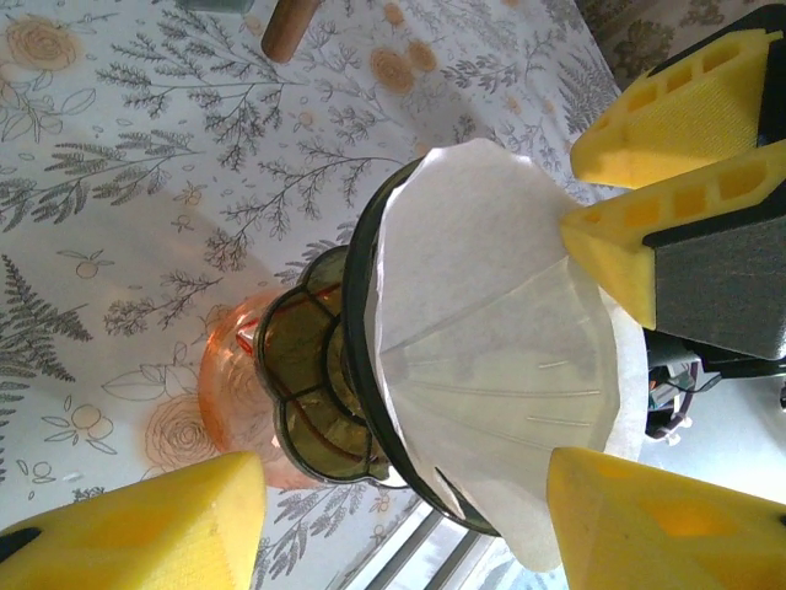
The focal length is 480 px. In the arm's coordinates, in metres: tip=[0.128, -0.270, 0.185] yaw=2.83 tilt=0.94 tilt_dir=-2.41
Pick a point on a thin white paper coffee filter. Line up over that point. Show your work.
Thin white paper coffee filter: at (506, 359)
Going straight down, the gripper lands at: (380, 470)
Gap right in the image ≈ 0.048 m
Gap up in the image ≈ 0.029 m
Image right, in the arm's axes = (cos(yaw), sin(yaw)) = (cos(2.83), sin(2.83)) = (-0.952, 0.307)
Image up, in the arm's axes = (-sin(yaw), cos(yaw)) = (-0.307, -0.952)
Move = gap right × image right + gap up × image up = 0.048 × (-0.952, 0.307) + 0.029 × (-0.307, -0.952) = (-0.055, -0.013) m
New position = tip + move = (0.128, -0.270) + (-0.055, -0.013) = (0.073, -0.283) m
Length of the move = √((-0.055)² + (-0.013)²) = 0.057 m
Lined up to begin with (within 0.02 m)? 0.057 ≥ 0.02, so no
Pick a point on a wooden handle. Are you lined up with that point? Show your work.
Wooden handle: at (290, 19)
Going straight down, the gripper lands at: (380, 470)
Gap right in the image ≈ 0.008 m, ignoring height (the point only appears left of the landing spot because of the viewpoint)
Gap up in the image ≈ 0.232 m
Image right, in the arm's axes = (cos(yaw), sin(yaw)) = (cos(2.83), sin(2.83)) = (-0.952, 0.307)
Image up, in the arm's axes = (-sin(yaw), cos(yaw)) = (-0.307, -0.952)
Move = gap right × image right + gap up × image up = 0.008 × (-0.952, 0.307) + 0.232 × (-0.307, -0.952) = (-0.079, -0.218) m
New position = tip + move = (0.128, -0.270) + (-0.079, -0.218) = (0.049, -0.488) m
Length of the move = √((-0.079)² + (-0.218)²) = 0.232 m
Lined up (within 0.02 m)? 0.232 ≥ 0.02, so no
